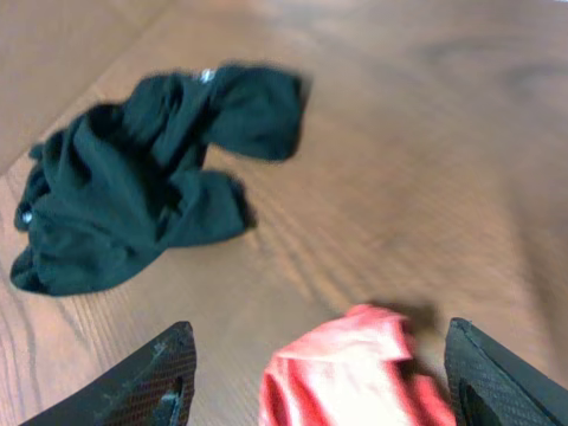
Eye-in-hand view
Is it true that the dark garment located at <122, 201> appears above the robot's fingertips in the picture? Yes
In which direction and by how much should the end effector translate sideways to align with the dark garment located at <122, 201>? Left: 7.9 inches
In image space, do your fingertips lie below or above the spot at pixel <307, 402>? Above
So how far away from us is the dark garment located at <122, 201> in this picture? Around 15.4 inches
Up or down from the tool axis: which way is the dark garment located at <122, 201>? Down
